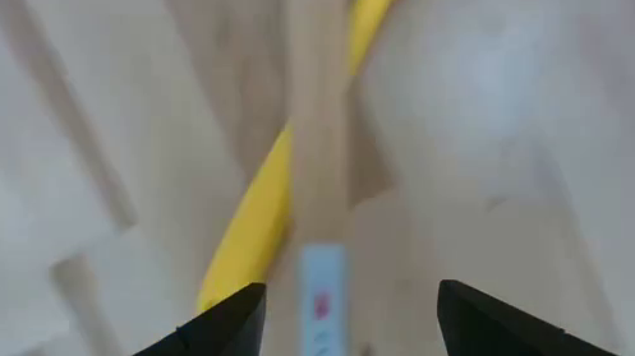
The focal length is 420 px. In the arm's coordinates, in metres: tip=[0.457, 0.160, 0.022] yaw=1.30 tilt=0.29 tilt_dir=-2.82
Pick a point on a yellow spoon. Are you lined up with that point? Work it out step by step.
Yellow spoon: pixel (247, 223)
Spot straight below the gripper: (360, 268)
Error right in the image ≈ -0.037 m
Error up in the image ≈ 0.016 m
Image right, in the arm's axes = (cos(yaw), sin(yaw)) = (cos(1.30), sin(1.30)) = (0.267, 0.964)
Image up, in the arm's axes = (-sin(yaw), cos(yaw)) = (-0.964, 0.267)
Move = error right * image right + error up * image up = -0.037 * (0.267, 0.964) + 0.016 * (-0.964, 0.267) = (-0.025, -0.031) m
Target = tip + move = (0.457, 0.160) + (-0.025, -0.031) = (0.432, 0.129) m
Length of the move = sqrt((-0.025)^2 + (-0.031)^2) = 0.040 m
Lined up (within 0.02 m)? 0.040 >= 0.02, so no
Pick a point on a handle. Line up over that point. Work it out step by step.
Handle: pixel (317, 236)
Spot straight below the gripper: (360, 268)
Error right in the image ≈ -0.013 m
Error up in the image ≈ 0.013 m
Image right, in the arm's axes = (cos(yaw), sin(yaw)) = (cos(1.30), sin(1.30)) = (0.267, 0.964)
Image up, in the arm's axes = (-sin(yaw), cos(yaw)) = (-0.964, 0.267)
Move = error right * image right + error up * image up = -0.013 * (0.267, 0.964) + 0.013 * (-0.964, 0.267) = (-0.016, -0.009) m
Target = tip + move = (0.457, 0.160) + (-0.016, -0.009) = (0.441, 0.151) m
Length of the move = sqrt((-0.016)^2 + (-0.009)^2) = 0.018 m
Lined up before the move (within 0.02 m)? 0.018 < 0.02, so yes
